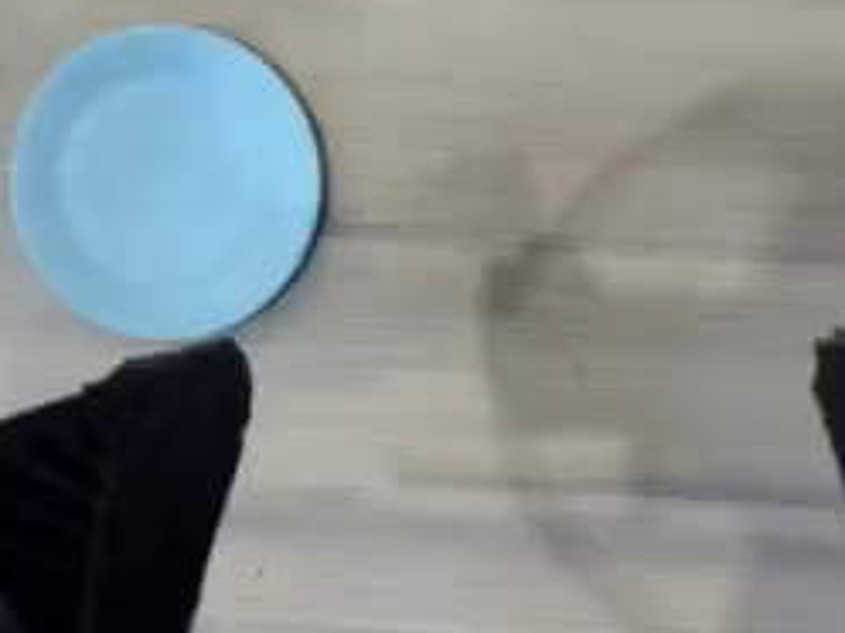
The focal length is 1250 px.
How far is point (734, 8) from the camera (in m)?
0.44
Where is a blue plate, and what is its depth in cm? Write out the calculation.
Pixel: (172, 165)
Edge pixels: (11, 183), (321, 183)
Apparent span = 321 − 11 = 310 px
Physical span ≈ 11.6 cm
Depth = focal length × physical span ÷ apparent span = 1250 × 11.6 ÷ 310 = 46.8 cm
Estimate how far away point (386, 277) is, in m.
0.46
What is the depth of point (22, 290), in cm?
46.6
